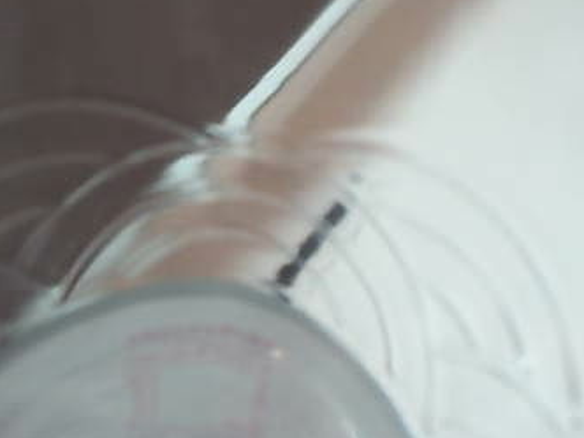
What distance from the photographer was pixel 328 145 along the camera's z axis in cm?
48.4

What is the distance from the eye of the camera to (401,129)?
46.4cm

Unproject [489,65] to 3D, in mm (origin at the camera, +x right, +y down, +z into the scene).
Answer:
(115, -89, 470)

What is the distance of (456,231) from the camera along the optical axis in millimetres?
385

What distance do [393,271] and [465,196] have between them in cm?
5.5

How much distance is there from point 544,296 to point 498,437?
67 millimetres

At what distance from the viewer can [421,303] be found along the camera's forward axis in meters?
0.36

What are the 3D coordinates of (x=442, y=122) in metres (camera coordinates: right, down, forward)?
(0.084, -0.054, 0.451)

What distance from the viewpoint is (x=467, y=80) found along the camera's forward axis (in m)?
0.47

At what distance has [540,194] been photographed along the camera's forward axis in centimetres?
37.8

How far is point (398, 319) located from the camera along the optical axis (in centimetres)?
36.1

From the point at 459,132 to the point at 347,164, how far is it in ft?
0.22

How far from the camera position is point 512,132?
16.46 inches

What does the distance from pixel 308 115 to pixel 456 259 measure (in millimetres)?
180

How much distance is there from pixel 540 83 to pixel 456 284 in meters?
0.14

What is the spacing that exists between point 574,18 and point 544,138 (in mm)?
102

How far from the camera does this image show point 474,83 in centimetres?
46.4

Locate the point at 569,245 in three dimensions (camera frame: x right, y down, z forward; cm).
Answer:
(11.9, 1.1, 34.9)
